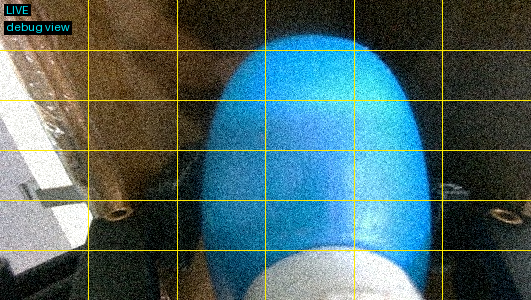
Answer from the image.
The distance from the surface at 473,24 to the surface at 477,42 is 0.3 inches.
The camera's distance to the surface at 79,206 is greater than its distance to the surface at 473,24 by 7.1 inches.
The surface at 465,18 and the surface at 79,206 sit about 12.7 inches from each other.
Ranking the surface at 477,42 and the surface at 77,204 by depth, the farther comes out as the surface at 77,204.
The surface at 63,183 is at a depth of 10.1 inches.
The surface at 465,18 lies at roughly 3.5 inches from the camera.
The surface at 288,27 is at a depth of 7.6 inches.
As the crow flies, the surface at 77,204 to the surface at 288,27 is 10.1 inches.
